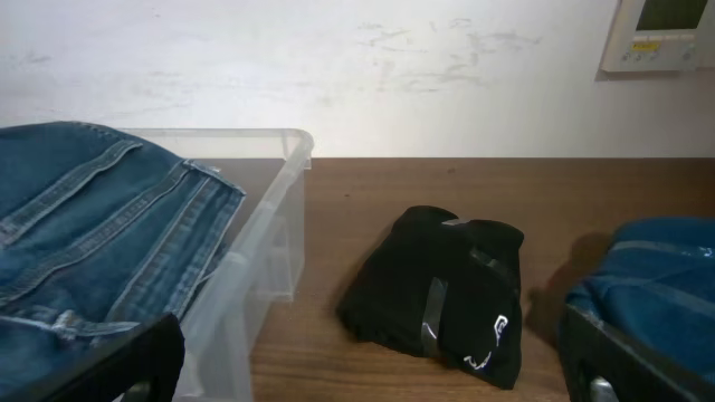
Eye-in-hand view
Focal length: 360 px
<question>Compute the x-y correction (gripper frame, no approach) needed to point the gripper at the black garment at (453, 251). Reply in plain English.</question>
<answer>You'd move 8.3 cm right and 9.8 cm down.</answer>
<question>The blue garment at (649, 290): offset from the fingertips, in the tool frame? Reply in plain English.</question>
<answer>It's 21.8 cm right, 10.1 cm down and 14.4 cm forward in the gripper's frame.</answer>
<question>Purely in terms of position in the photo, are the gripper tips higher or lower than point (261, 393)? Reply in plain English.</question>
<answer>The gripper tips are higher in the photo.</answer>
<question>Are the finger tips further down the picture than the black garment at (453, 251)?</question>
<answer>Yes.</answer>
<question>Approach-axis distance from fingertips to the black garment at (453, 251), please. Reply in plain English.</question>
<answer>19.2 cm from the fingertips.</answer>
